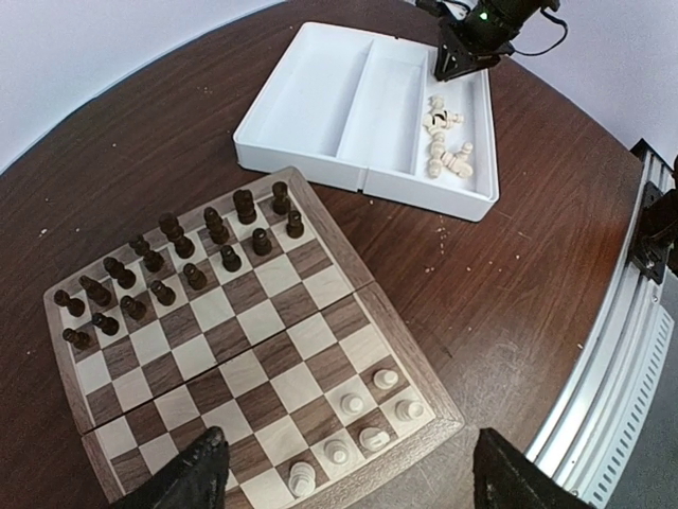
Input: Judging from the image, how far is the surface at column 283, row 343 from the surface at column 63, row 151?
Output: Approx. 40.8 cm
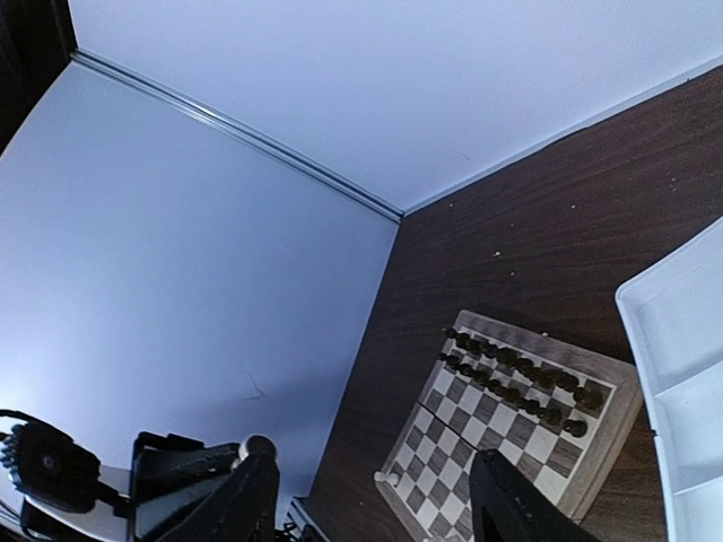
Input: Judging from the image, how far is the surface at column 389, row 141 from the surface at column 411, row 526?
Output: Approx. 65.1 cm
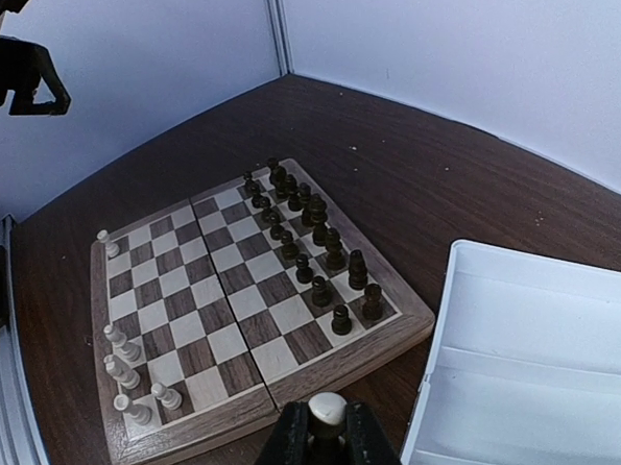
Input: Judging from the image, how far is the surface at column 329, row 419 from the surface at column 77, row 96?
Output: Approx. 70.3 cm
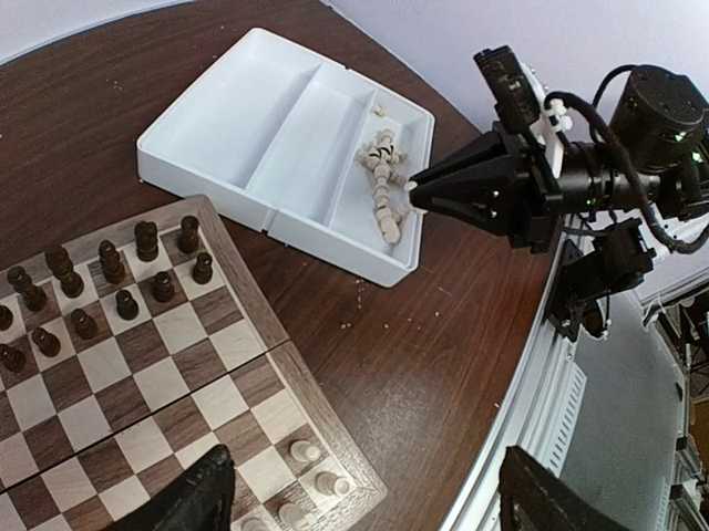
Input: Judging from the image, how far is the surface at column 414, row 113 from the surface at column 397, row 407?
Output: Approx. 37.9 cm
